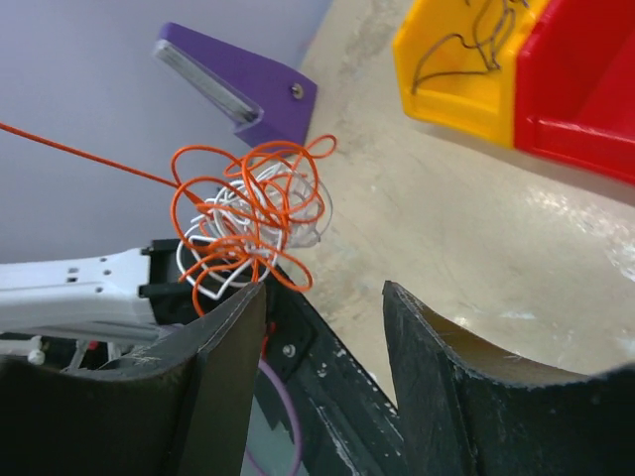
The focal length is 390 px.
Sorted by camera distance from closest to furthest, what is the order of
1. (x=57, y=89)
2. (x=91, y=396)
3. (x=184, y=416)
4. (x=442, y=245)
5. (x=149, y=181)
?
1. (x=91, y=396)
2. (x=184, y=416)
3. (x=442, y=245)
4. (x=57, y=89)
5. (x=149, y=181)

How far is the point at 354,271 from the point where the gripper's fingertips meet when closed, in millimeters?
249

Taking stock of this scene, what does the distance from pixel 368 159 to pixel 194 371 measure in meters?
0.379

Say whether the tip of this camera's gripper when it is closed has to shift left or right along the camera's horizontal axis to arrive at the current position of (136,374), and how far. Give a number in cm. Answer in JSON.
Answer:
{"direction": "left", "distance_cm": 2.8}

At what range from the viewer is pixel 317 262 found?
1.452 feet

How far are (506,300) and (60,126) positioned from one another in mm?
604

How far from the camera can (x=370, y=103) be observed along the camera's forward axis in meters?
0.448

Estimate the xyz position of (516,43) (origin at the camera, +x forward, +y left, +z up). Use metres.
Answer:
(0.232, -0.115, 0.121)

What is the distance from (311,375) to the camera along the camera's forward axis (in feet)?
1.302

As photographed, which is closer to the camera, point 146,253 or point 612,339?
point 612,339

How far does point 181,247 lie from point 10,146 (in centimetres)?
33.4

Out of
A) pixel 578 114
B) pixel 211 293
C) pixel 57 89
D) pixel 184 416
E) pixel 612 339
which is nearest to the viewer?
pixel 184 416

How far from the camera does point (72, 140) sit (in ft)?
1.827

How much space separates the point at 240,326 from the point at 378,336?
262 mm

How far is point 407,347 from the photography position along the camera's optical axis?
101 mm

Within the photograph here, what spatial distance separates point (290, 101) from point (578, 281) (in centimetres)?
40.2

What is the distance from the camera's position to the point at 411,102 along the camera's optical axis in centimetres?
33.9

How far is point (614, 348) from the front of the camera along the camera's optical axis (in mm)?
221

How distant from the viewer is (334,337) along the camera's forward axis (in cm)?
38.8

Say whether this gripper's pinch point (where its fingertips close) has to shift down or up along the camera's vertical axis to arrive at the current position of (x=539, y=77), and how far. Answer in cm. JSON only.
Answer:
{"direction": "up", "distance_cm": 11.8}

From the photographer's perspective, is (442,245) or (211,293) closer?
(442,245)

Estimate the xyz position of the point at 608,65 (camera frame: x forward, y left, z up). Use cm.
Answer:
(25.9, -19.1, 12.0)

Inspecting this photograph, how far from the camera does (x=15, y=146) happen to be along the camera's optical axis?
1.721 feet

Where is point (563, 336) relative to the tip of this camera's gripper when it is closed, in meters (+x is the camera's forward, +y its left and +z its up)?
(0.093, -0.150, -0.040)

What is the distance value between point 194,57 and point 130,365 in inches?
18.34

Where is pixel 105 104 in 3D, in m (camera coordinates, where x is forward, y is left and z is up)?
(0.558, 0.318, 0.202)

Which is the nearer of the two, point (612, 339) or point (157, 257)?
point (612, 339)
